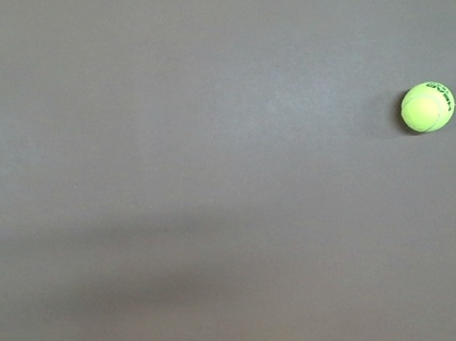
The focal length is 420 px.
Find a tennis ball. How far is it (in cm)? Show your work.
Position in the image: (429, 103)
Endpoints: (428, 81), (428, 131)
Span in the image = 131 - 81 = 50 px
Actual span ≈ 6.6 cm
Depth = focal length · actual span / span in the image = 420 · 6.6 / 50 = 55.4 cm
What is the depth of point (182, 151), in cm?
62.8
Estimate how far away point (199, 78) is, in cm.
60.8
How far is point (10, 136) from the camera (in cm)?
63.0
